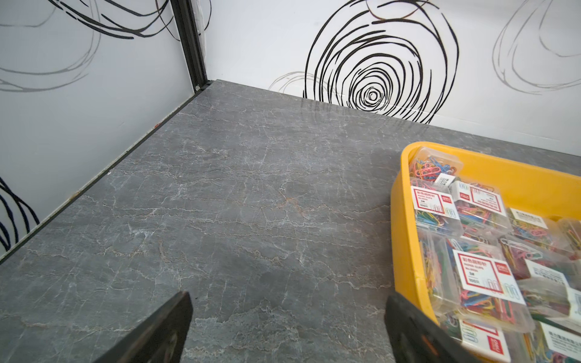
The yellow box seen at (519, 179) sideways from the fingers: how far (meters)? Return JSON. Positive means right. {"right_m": 0.31}
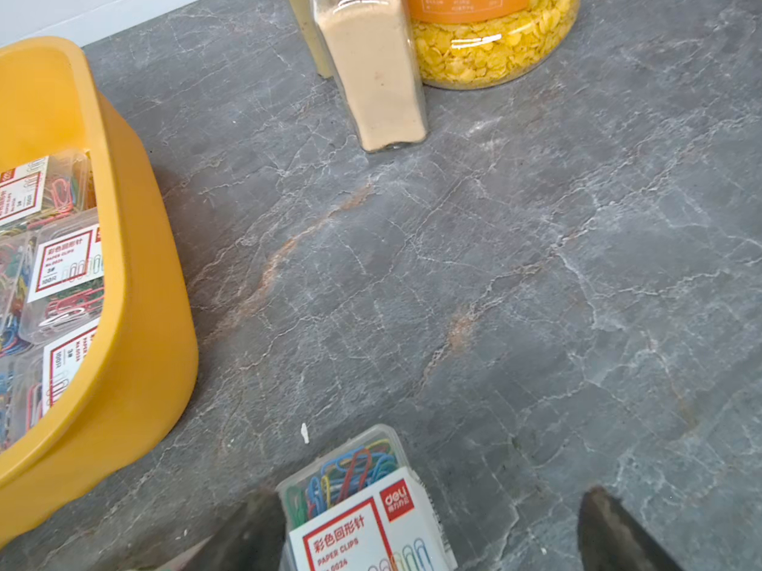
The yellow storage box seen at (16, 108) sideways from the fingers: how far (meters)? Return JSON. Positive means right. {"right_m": -0.26}
